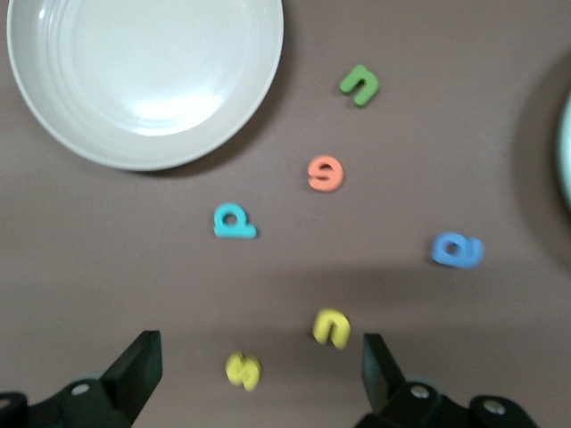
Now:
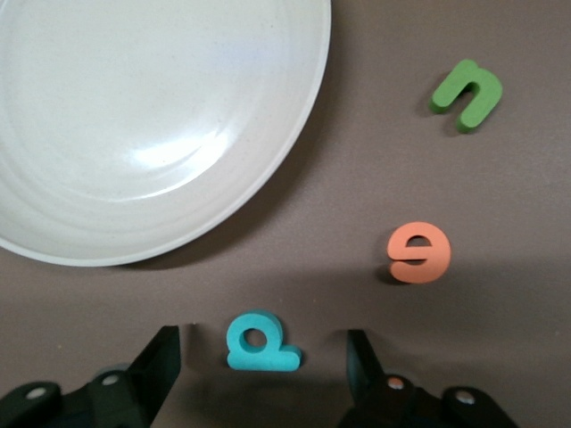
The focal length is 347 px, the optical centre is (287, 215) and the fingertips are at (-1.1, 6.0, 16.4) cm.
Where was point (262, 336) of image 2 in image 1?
[234, 218]
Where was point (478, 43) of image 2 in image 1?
[370, 54]
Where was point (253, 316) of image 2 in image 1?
[230, 204]
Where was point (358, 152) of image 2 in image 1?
[297, 115]
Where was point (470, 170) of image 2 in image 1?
[358, 130]
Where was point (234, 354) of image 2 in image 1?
[218, 228]
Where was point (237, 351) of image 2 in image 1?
[220, 226]
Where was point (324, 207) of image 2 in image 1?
[275, 146]
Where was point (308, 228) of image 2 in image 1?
[265, 158]
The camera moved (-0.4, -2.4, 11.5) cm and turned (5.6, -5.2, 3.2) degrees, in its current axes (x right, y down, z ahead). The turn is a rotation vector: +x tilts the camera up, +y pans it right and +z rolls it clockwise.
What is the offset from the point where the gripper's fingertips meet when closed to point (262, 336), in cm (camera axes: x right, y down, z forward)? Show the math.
Match in image 1: (234, 218)
Lens distortion: small
Without the rotation = (234, 218) rotated by (-5.6, 5.2, -3.2) degrees = (267, 254)
Parallax in y = 254 − 336 = -82 px
Pixels from centre = 254 − 215 = 39 px
Depth = (focal length × move down − pixels from centre × move ahead) ÷ parallax = (347 × (-2.4) − 39 × 11.5) ÷ (-82) = (-832.8 − 448.5) ÷ (-82) = -1281.3 ÷ (-82) = 15.6 cm
Right of the camera = (x − centre x) × depth ÷ focal length = (262 − 287) × 15.6 ÷ 347 = -1.1 cm
Down from the camera = (y − centre y) × depth ÷ focal length = (336 − 215) × 15.6 ÷ 347 = 5.4 cm
From the fingertips = (right, down, depth) − fingertips = (-1.1, 5.4, 15.6) − (-1.1, 6.0, 16.4) = (0.0, -0.6, -0.8) cm
Would closing now pinch that exact spot? yes
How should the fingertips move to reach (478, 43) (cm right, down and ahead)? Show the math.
Match in image 1: (370, 54)
Lens distortion: small
Without the rotation = (370, 54) rotated by (-5.6, 5.2, -3.2) degrees = (392, 85)
Parallax in x = 392 − 478 = -86 px
Pixels from centre = 392 − 287 = 105 px
Depth = (focal length × move right − pixels from centre × move ahead) ÷ parallax = (347 × (-0.4) − 105 × 11.5) ÷ (-86) = (-138.8 − 1207.5) ÷ (-86) = -1346.3 ÷ (-86) = 15.7 cm
Right of the camera ≈ 8.8 cm
Down from the camera ≈ -7.9 cm
From the fingertips = (right, down, depth) − fingertips = (8.8, -7.9, 15.7) − (-1.1, 6.0, 16.4) = (9.9, -13.9, -0.7) cm
Would closing now pinch that exact spot? no
